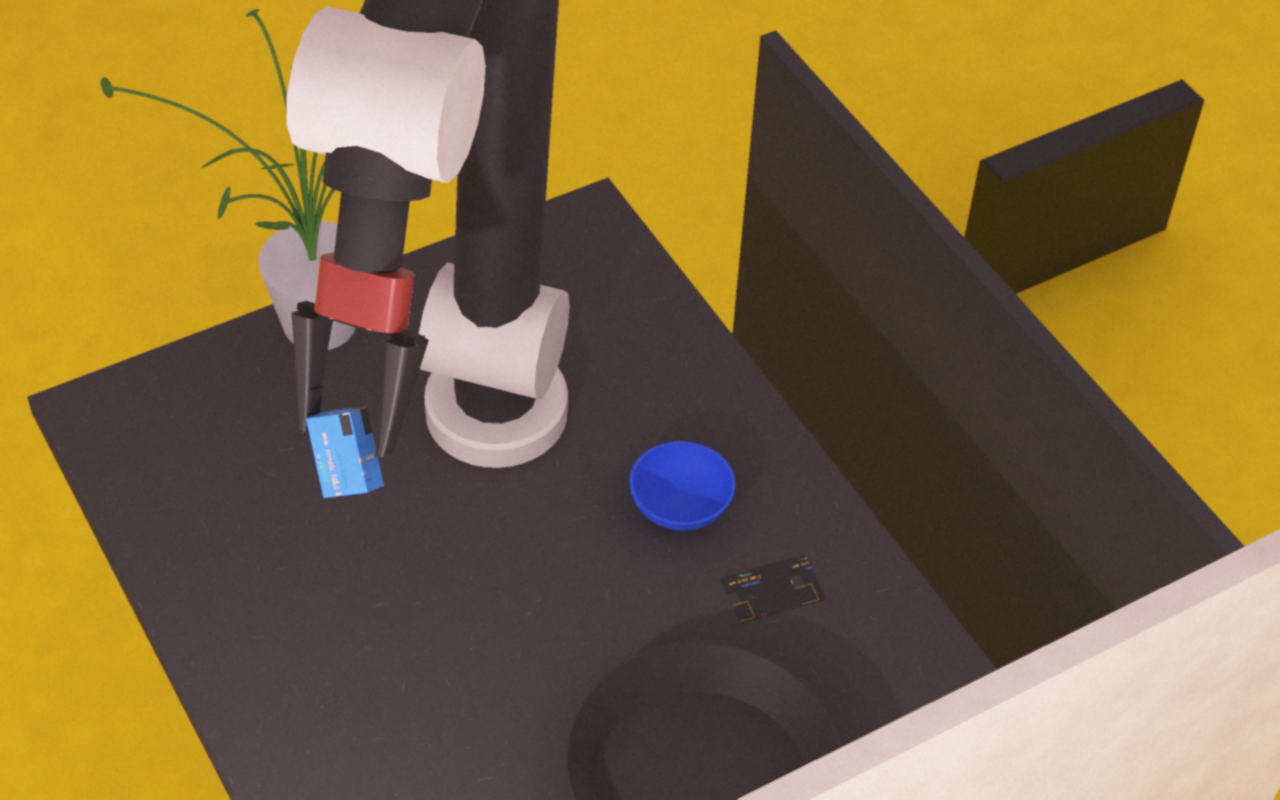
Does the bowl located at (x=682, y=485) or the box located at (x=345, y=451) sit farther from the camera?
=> The bowl.
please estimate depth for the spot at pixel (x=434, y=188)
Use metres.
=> Around 3.46 m.
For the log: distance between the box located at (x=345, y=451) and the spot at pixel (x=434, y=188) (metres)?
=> Around 1.79 m.
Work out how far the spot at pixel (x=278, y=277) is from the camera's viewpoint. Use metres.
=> Around 2.19 m.
